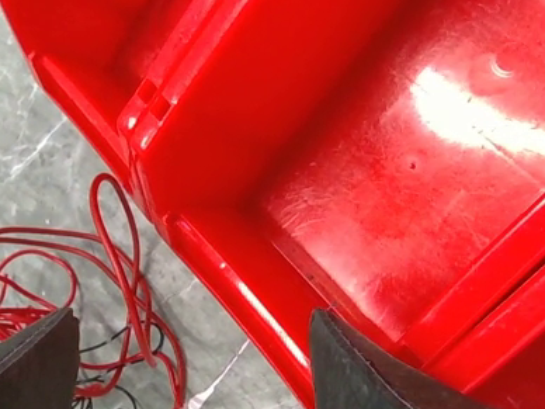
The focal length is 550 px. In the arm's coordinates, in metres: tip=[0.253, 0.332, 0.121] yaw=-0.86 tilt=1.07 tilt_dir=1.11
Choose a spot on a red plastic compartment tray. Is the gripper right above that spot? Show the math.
Red plastic compartment tray: at (381, 121)
Going straight down, the gripper lands at: (342, 309)
Offset right in the picture: about 0.019 m
Offset up in the picture: about 0.076 m
Picture right, in the arm's axes = (cos(yaw), sin(yaw)) = (cos(-0.86), sin(-0.86)) = (0.652, -0.758)
Picture up, in the arm's axes = (-sin(yaw), cos(yaw)) = (0.758, 0.652)
Move = offset right * picture right + offset up * picture up = 0.019 * (0.652, -0.758) + 0.076 * (0.758, 0.652) = (0.070, 0.035) m
Goal = tip + move = (0.253, 0.332) + (0.070, 0.035) = (0.323, 0.367) m
Distance to move = sqrt(0.070^2 + 0.035^2) = 0.078 m
Lined up (within 0.02 m)? 0.078 >= 0.02, so no
